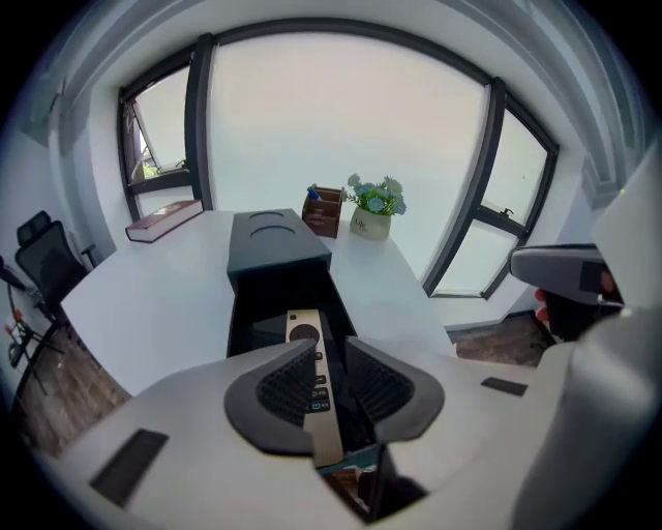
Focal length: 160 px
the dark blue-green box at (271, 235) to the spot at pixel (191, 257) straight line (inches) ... 8.6
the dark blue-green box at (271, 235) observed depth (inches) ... 10.2
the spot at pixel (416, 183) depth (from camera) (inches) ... 30.9
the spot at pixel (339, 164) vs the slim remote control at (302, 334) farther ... spot at pixel (339, 164)
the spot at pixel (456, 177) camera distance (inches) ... 29.0
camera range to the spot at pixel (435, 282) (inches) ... 43.4
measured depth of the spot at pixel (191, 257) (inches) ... 11.3
